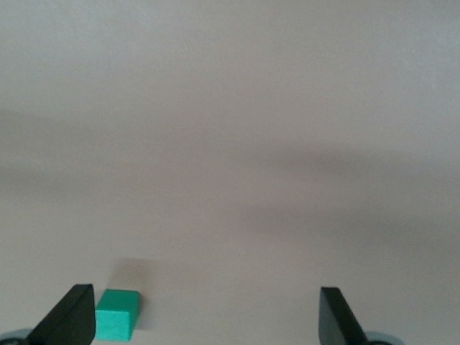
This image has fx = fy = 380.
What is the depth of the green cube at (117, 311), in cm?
50.2
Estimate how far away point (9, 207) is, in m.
0.53
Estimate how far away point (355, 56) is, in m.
0.48
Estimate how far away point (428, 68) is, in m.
0.49
